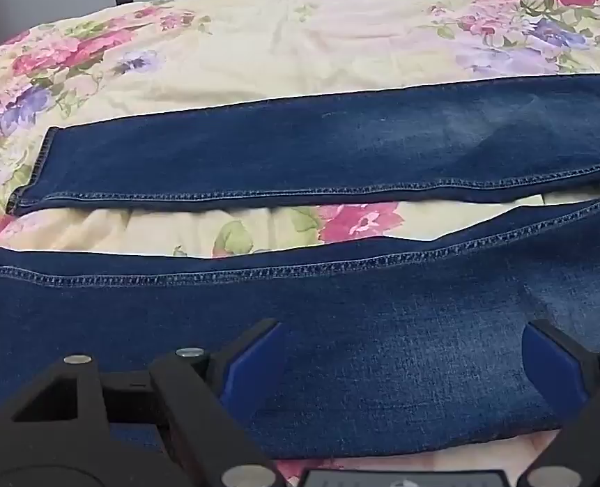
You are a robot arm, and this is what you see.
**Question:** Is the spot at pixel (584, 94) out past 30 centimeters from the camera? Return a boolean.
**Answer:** True

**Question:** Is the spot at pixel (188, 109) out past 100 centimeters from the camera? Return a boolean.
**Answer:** False

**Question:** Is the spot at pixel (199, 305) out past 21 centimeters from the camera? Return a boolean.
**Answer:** True

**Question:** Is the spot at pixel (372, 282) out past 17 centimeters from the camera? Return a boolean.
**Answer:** True

